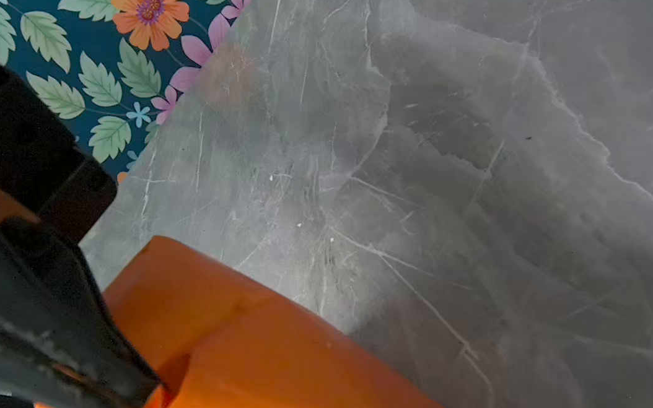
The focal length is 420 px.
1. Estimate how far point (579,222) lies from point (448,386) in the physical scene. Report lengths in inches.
Approx. 3.9 in.
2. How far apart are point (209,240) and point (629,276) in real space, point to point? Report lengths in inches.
Approx. 13.1 in.
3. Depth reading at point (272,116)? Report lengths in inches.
Approx. 16.8 in.
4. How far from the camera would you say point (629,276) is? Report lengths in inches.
Approx. 6.7 in.
